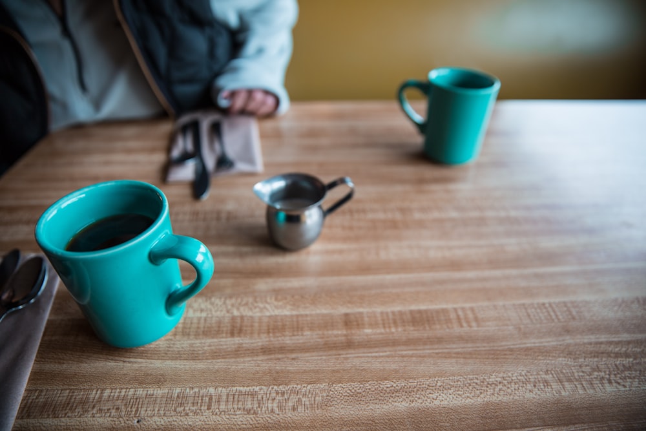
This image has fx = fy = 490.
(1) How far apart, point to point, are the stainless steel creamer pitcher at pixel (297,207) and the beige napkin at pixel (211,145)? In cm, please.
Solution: ~19 cm
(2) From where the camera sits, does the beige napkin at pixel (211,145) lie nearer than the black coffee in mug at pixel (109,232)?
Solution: Nope
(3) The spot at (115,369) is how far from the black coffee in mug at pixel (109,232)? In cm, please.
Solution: ~9 cm
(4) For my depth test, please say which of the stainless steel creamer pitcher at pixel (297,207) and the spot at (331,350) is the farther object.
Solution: The stainless steel creamer pitcher at pixel (297,207)
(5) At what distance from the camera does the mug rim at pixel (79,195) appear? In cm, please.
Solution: ~33 cm
